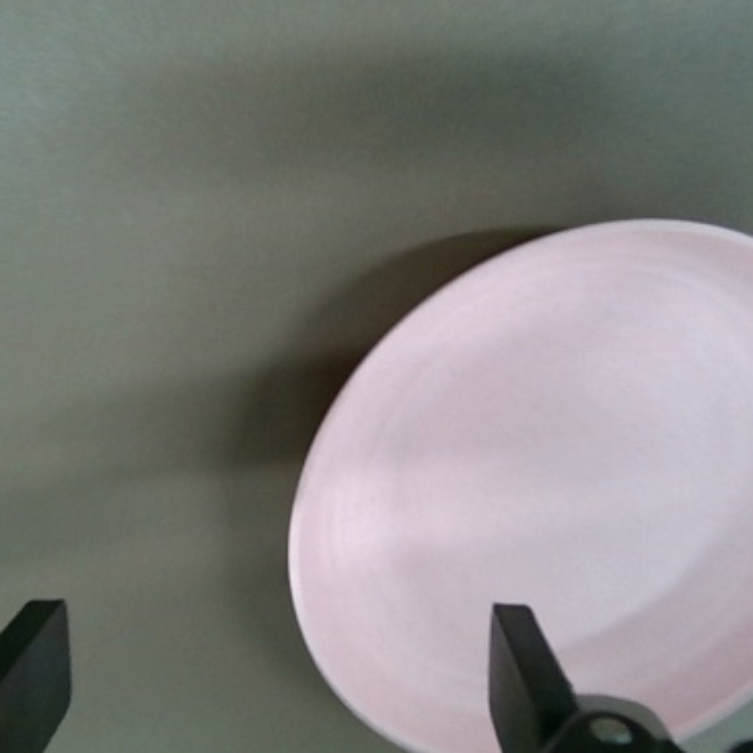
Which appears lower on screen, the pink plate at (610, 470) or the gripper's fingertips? the gripper's fingertips
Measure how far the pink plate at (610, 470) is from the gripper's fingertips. 15.7 cm
